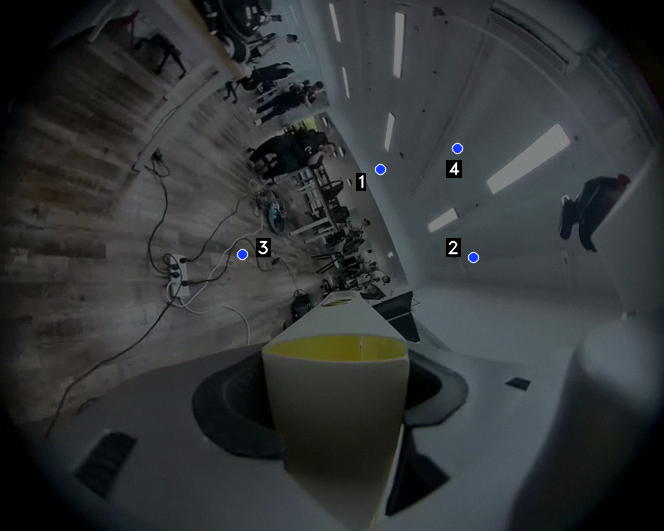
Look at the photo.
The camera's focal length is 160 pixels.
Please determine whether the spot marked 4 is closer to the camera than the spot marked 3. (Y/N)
N
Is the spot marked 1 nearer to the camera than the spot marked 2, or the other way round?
The spot marked 2
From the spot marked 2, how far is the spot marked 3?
Approximately 13.1 feet
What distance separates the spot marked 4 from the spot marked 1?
Approximately 9.4 feet
